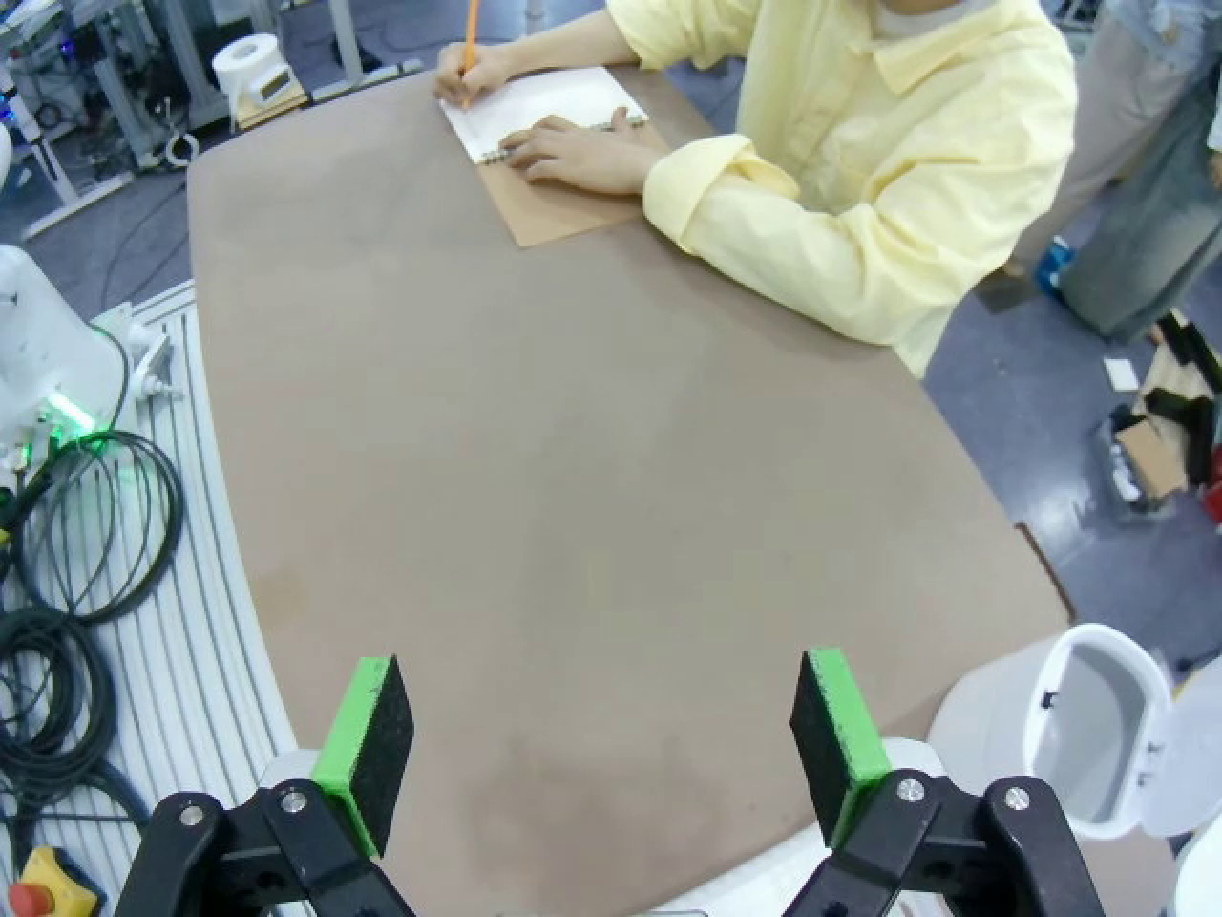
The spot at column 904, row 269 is 8.7 centimeters above the table.
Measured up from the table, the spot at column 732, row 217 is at 6.1 centimeters.
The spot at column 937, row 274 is 9.3 centimeters above the table.
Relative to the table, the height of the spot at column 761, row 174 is 6.0 centimeters.
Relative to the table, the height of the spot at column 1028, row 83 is 23.7 centimeters.
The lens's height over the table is 48.4 centimeters.
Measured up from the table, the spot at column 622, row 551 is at 0.0 centimeters.
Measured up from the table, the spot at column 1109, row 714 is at 7.8 centimeters.
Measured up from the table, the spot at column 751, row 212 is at 6.8 centimeters.
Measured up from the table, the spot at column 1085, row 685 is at 7.5 centimeters.
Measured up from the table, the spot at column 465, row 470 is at 0.0 centimeters.
